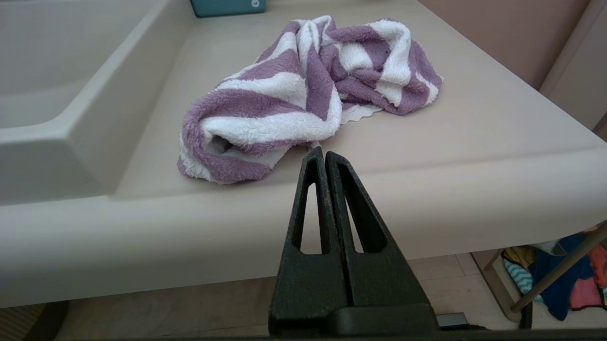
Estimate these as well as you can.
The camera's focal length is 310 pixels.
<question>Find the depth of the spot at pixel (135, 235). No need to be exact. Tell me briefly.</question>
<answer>From the viewpoint of this photo, the spot at pixel (135, 235) is 21 centimeters away.</answer>
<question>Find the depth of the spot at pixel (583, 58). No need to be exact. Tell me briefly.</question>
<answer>From the viewpoint of this photo, the spot at pixel (583, 58) is 50 centimeters away.</answer>
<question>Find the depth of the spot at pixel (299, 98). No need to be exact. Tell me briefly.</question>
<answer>From the viewpoint of this photo, the spot at pixel (299, 98) is 22 centimeters away.</answer>
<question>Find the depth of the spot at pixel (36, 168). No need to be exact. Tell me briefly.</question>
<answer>From the viewpoint of this photo, the spot at pixel (36, 168) is 20 centimeters away.</answer>
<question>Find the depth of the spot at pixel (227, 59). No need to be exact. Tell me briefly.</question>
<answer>From the viewpoint of this photo, the spot at pixel (227, 59) is 36 centimeters away.</answer>
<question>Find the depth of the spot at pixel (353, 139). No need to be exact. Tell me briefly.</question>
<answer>From the viewpoint of this photo, the spot at pixel (353, 139) is 25 centimeters away.</answer>
